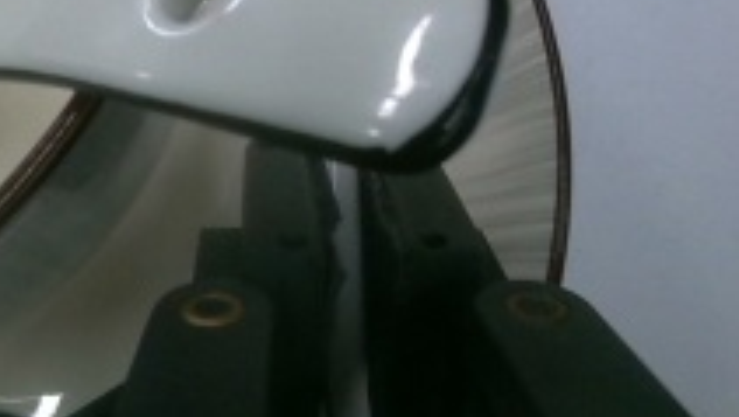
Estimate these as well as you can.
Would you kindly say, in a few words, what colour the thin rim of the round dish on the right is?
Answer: Dark brown
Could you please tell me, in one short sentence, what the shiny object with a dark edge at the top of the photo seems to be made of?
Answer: It seems to be made of glazed ceramic or a similar glossy material.
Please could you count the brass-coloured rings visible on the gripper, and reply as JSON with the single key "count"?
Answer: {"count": 2}
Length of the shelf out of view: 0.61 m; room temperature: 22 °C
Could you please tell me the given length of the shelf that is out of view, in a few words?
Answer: 0.61 m
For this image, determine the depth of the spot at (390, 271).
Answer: 8.0 centimetres
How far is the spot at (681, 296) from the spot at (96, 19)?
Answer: 11.4 centimetres
